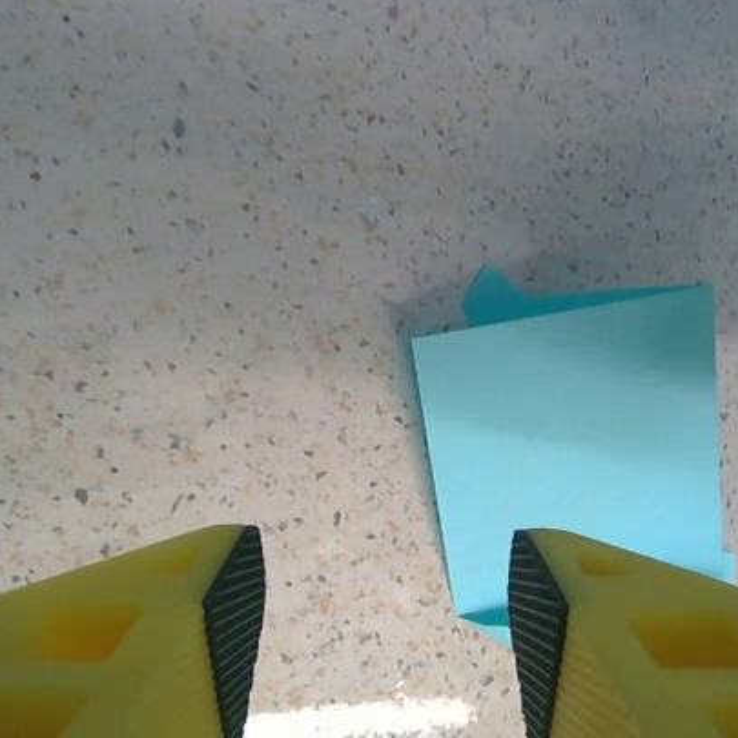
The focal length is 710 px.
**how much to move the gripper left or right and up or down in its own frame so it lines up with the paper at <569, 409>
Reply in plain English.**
To line the gripper up with the paper at <569, 409> in its own frame, it should move 5.6 cm to the right and 5.6 cm down.

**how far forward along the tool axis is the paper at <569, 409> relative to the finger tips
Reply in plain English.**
The approach depth from the fingertips to the paper at <569, 409> is about 11.2 cm.

